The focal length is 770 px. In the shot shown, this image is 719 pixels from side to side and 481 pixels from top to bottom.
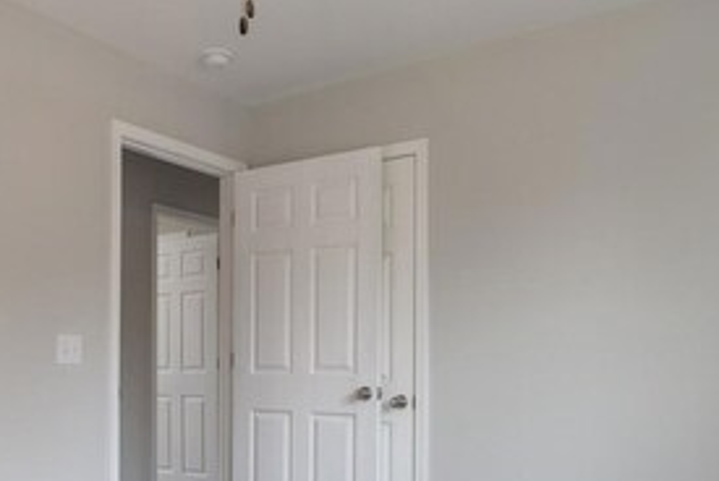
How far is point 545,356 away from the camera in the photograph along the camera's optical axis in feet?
10.9

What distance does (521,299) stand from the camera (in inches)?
134

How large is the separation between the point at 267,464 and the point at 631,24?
8.19 ft

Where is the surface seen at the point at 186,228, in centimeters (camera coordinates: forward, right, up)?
(583, -135, 8)

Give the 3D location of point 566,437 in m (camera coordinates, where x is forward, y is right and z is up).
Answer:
(3.21, 0.82, -0.82)

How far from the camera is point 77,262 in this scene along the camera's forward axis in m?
3.15

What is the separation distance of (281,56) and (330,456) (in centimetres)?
190

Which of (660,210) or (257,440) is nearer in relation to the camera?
(660,210)

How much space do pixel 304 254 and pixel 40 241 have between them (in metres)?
1.32

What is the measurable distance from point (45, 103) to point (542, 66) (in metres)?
2.08

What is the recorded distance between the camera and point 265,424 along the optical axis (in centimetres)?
380

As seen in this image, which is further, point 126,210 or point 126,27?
point 126,210

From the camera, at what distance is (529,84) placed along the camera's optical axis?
352 centimetres

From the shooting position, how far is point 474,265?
3520 mm

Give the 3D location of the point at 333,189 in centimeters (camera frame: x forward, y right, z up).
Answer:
(381, -15, 23)

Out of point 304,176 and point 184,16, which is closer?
point 184,16

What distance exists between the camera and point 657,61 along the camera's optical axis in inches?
129

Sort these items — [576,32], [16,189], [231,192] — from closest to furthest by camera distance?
[16,189]
[576,32]
[231,192]

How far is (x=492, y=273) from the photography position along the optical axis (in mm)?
3473

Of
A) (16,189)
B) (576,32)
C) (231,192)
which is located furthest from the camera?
(231,192)

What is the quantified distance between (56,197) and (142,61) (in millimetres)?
861

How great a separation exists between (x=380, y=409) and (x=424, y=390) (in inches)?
8.9

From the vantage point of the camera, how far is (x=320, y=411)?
368 cm
